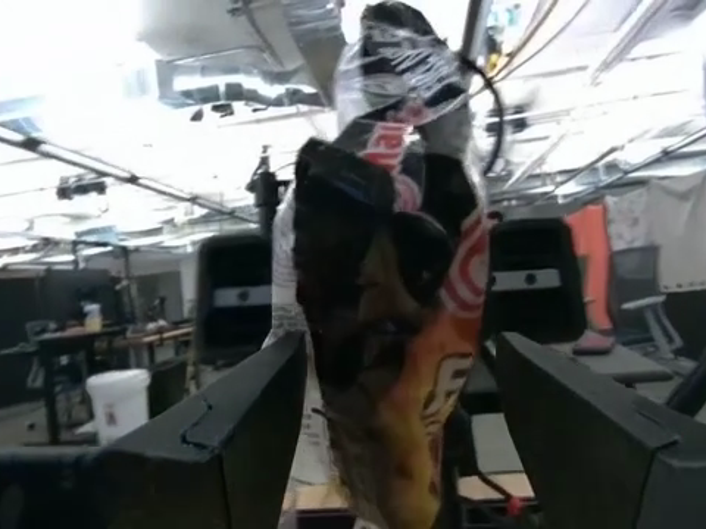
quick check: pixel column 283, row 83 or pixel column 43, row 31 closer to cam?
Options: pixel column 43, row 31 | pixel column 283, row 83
pixel column 43, row 31

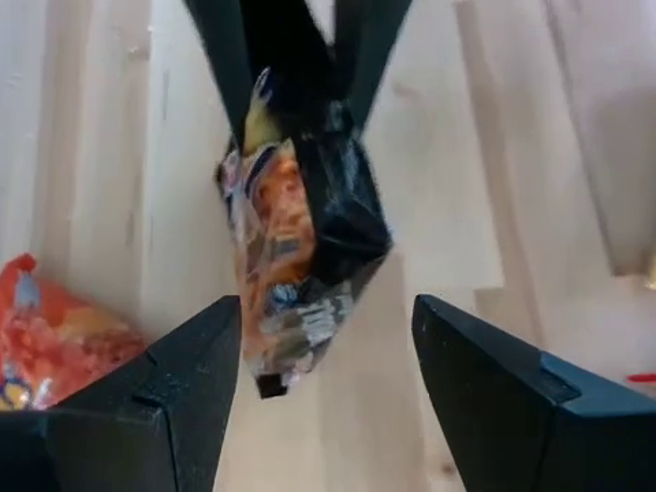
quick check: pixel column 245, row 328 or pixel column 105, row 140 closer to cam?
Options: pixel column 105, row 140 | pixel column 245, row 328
pixel column 245, row 328

